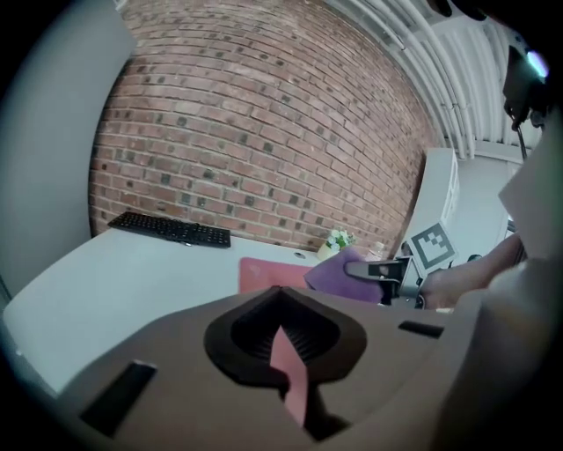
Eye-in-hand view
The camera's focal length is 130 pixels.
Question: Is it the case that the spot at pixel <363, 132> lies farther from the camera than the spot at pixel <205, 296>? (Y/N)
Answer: Y

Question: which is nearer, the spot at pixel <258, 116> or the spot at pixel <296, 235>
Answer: The spot at pixel <258, 116>, I think.

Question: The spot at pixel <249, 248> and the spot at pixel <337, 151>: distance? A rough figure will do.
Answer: That's roughly 62 cm.

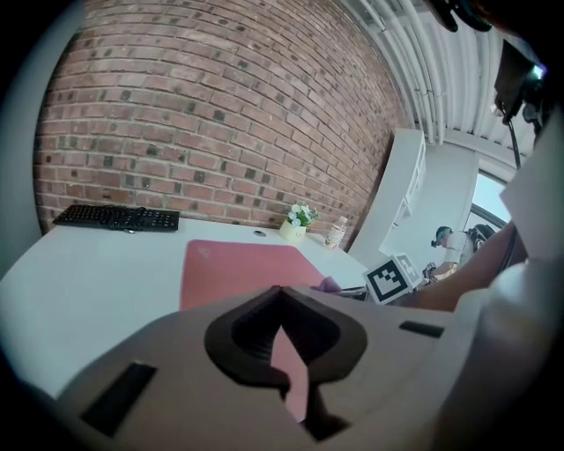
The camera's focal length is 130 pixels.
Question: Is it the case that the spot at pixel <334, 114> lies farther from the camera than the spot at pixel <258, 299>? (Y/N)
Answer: Y

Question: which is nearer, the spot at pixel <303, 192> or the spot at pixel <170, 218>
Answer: The spot at pixel <170, 218>, I think.

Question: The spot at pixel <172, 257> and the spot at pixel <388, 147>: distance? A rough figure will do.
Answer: That's roughly 176 cm.

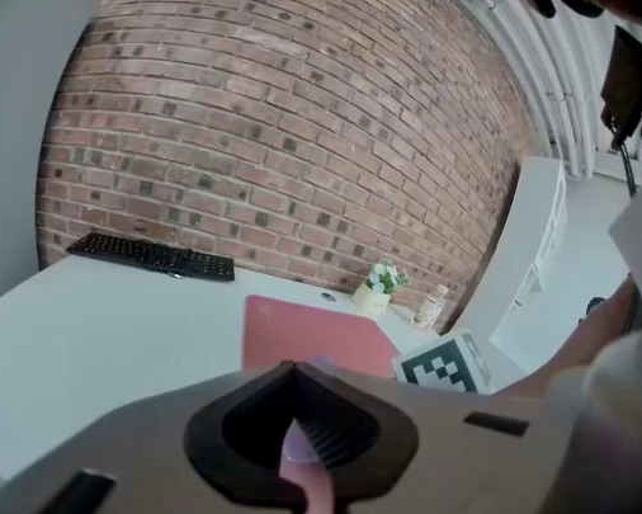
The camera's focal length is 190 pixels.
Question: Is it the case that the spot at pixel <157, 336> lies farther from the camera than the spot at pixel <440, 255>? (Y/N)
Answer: N

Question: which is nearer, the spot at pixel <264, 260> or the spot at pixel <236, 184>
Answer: The spot at pixel <236, 184>, I think.

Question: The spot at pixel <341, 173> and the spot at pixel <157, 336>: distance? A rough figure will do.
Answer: That's roughly 64 cm.

